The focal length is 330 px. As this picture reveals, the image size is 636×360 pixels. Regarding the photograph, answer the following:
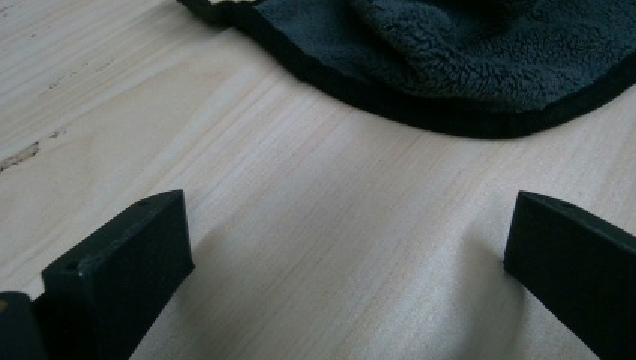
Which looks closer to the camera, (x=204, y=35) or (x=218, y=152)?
(x=218, y=152)

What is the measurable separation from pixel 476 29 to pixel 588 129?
0.056 meters

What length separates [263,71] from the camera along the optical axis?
13.1 centimetres

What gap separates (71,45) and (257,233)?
120 mm

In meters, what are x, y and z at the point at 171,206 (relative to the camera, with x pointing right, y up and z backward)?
(-0.034, -0.006, -0.076)

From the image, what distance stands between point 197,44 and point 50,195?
8.0 centimetres

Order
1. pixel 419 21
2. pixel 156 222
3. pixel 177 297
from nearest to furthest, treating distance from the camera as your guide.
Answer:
pixel 156 222 < pixel 177 297 < pixel 419 21

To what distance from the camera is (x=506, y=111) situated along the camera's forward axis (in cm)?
11.8

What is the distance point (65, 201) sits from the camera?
106 mm

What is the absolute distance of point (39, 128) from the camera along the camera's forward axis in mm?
119

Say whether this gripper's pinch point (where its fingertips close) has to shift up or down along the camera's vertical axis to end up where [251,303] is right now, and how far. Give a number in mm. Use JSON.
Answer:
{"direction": "down", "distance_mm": 29}

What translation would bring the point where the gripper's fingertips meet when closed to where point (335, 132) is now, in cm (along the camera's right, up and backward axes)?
(-0.4, 2.4, -0.5)

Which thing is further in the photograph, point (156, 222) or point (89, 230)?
point (89, 230)

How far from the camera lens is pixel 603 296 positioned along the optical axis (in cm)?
6.2

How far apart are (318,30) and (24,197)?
12.1 centimetres

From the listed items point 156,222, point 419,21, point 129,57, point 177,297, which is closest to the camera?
point 156,222

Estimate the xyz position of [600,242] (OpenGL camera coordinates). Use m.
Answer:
(0.055, -0.012, -0.062)

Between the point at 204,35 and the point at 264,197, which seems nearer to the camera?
the point at 264,197

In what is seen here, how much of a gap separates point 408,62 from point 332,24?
0.039m

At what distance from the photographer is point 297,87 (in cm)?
12.7

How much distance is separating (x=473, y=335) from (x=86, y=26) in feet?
0.628

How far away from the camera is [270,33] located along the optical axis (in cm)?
13.4

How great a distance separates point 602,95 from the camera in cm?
12.1

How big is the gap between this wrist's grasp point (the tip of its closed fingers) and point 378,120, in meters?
0.032

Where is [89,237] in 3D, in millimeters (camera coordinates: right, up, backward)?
(-44, -11, -62)

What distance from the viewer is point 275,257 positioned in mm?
98

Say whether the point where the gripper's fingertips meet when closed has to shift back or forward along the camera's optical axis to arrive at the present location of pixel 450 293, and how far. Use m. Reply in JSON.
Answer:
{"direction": "back", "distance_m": 0.020}
